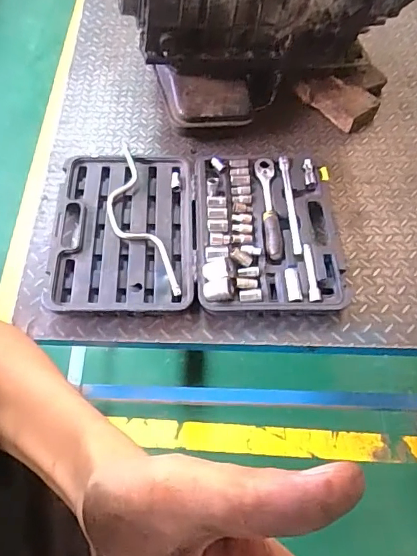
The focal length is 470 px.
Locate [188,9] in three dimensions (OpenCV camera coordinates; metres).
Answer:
(-0.042, -0.524, 0.909)

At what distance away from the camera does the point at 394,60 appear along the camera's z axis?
123.8 cm

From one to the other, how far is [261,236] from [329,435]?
82.1 centimetres

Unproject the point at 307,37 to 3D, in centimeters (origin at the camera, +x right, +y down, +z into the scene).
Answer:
(21.0, -52.0, 102.3)

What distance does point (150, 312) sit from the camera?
33.63 inches

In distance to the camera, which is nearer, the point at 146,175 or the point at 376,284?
the point at 376,284

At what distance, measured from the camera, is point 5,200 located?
1995 mm

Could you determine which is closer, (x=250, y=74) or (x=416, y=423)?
(x=250, y=74)

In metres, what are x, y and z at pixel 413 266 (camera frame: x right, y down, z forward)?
(0.400, -0.022, 0.952)

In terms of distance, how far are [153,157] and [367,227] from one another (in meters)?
0.486

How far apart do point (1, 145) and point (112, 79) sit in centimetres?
112.2

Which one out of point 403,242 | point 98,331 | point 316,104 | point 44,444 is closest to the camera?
point 44,444

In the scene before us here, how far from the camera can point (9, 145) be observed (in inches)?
82.01

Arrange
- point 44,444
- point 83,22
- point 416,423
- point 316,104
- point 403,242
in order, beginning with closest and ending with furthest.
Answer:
point 44,444
point 403,242
point 316,104
point 83,22
point 416,423

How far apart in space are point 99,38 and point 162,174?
55.3 cm

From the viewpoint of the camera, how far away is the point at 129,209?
979 millimetres

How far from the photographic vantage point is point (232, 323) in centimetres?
87.2

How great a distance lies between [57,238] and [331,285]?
52.9 cm

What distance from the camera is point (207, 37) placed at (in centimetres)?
96.0

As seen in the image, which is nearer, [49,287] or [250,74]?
[49,287]

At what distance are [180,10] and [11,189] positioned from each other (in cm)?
139.2

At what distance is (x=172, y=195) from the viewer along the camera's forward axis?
98.5 centimetres

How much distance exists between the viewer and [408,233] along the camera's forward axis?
0.992 metres
